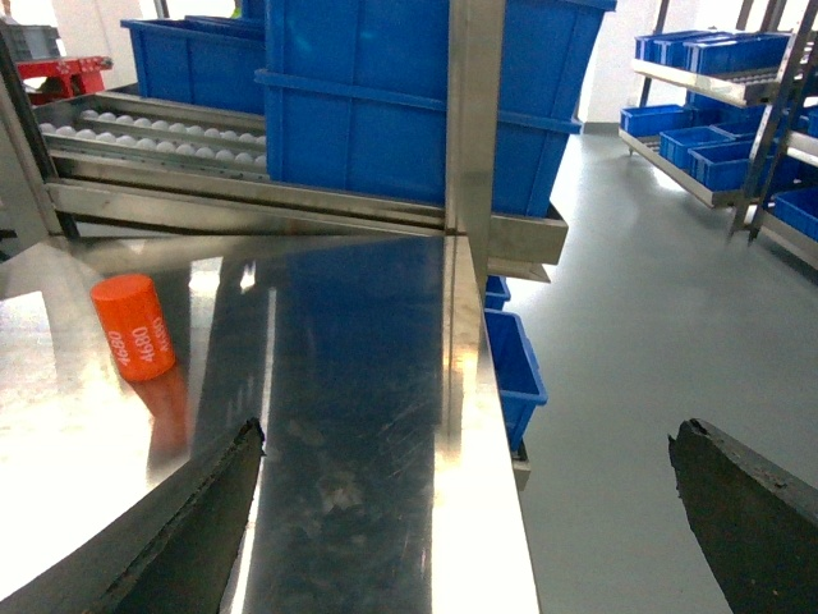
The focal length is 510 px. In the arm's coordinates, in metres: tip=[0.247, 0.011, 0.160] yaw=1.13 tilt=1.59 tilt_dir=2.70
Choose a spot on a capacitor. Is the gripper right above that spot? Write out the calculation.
Capacitor: at (134, 326)
Spot straight below the gripper: below the picture
Error right in the picture ≈ -0.249 m
Error up in the picture ≈ 0.286 m
Picture right, in the arm's axes = (cos(yaw), sin(yaw)) = (cos(1.13), sin(1.13)) = (0.427, 0.904)
Picture up, in the arm's axes = (-sin(yaw), cos(yaw)) = (-0.904, 0.427)
Move = error right × picture right + error up × picture up = -0.249 × (0.427, 0.904) + 0.286 × (-0.904, 0.427) = (-0.365, -0.103) m
Target = tip + move = (0.247, 0.011) + (-0.365, -0.103) = (-0.118, -0.092) m
Distance to move = √((-0.365)² + (-0.103)²) = 0.379 m
Lined up (within 0.02 m)? 0.379 ≥ 0.02, so no
